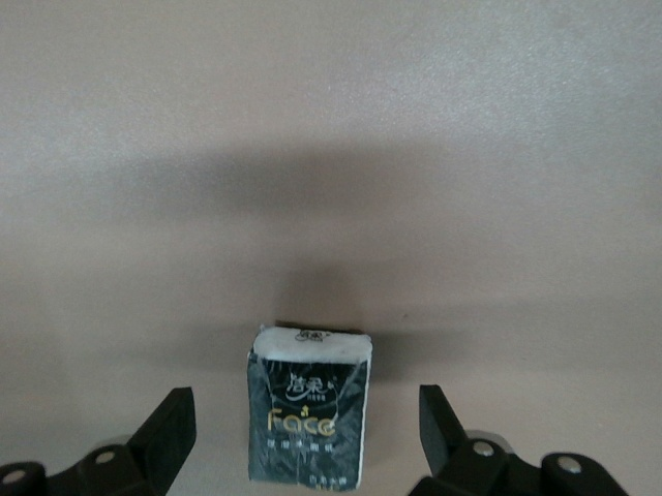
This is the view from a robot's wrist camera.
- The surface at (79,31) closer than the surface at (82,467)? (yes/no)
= no
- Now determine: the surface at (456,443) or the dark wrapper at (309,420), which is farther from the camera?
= dark wrapper at (309,420)
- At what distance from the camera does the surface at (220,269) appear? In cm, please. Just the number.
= 19.3
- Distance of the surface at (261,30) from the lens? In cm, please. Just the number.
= 16.0
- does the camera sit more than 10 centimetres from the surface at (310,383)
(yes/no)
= yes
